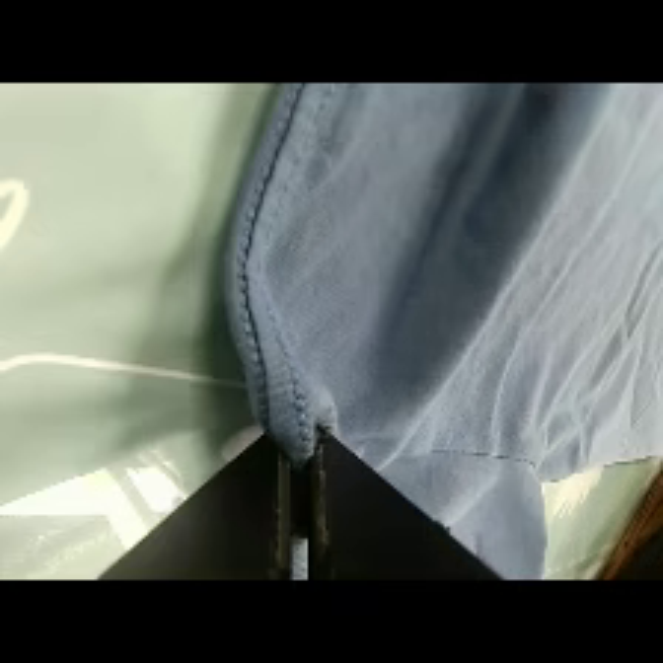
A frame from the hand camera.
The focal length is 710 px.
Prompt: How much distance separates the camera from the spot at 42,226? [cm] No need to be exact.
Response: 12

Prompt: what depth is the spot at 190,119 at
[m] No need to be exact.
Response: 0.13

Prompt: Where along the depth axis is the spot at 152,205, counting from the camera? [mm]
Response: 129

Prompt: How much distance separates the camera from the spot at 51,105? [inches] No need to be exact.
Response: 4

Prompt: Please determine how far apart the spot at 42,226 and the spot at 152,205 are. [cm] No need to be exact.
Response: 2

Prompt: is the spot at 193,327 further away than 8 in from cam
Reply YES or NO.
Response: NO.

